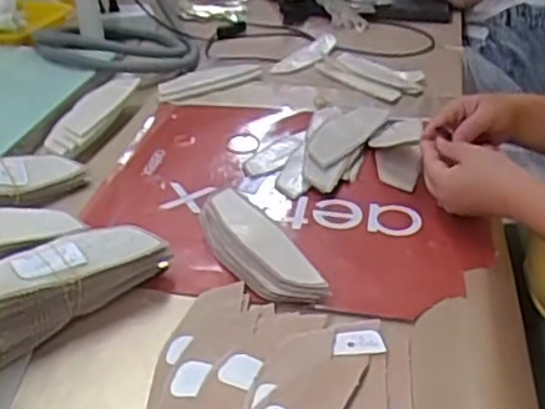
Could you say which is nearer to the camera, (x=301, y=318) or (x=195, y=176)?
(x=301, y=318)

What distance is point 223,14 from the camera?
4.617ft

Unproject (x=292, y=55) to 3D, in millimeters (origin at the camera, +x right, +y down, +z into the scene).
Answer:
(33, -245, 1201)

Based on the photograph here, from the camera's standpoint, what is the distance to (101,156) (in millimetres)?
837

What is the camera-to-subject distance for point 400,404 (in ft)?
1.75

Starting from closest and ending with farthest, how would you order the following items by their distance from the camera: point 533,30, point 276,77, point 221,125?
point 221,125
point 276,77
point 533,30

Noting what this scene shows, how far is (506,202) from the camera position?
2.320 ft

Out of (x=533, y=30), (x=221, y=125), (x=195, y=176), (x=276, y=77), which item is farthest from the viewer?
(x=533, y=30)

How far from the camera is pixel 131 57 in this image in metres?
1.07

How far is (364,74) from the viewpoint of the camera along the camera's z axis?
1110mm

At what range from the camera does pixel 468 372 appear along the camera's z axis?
570mm

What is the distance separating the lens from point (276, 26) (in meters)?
1.36

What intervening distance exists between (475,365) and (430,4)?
0.97 m

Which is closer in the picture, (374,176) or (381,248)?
(381,248)

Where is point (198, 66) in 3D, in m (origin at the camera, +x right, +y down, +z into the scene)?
(-0.114, -0.213, 1.125)

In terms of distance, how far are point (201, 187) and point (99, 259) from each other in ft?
0.68

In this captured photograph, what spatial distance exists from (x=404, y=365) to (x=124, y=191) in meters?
0.35

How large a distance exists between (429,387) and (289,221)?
0.25 m

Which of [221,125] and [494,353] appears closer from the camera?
[494,353]

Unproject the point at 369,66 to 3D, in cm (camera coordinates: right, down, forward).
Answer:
(15.1, -21.4, 113.8)

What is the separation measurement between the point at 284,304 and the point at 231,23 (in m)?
0.87

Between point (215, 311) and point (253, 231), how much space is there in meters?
0.09

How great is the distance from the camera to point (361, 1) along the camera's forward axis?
1.37 metres
